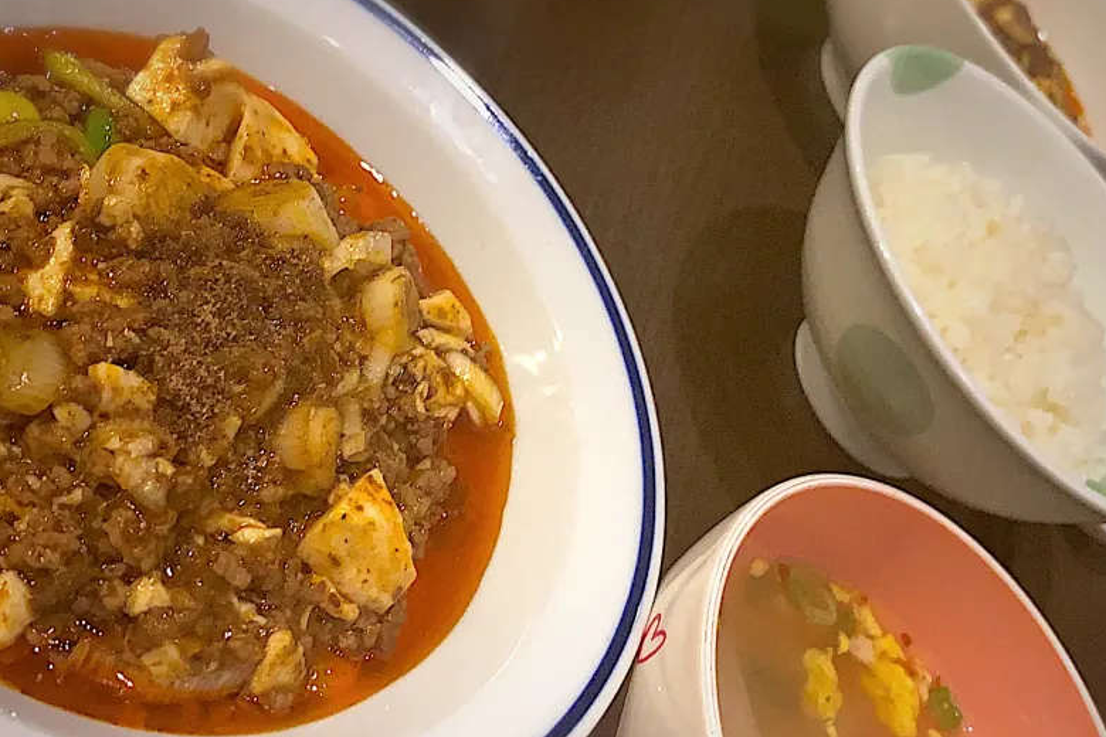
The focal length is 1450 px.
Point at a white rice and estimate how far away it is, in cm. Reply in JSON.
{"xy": [1001, 302], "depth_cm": 34.3}
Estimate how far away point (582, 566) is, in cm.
28.4
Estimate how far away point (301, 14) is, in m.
0.318
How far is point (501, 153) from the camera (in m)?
0.323
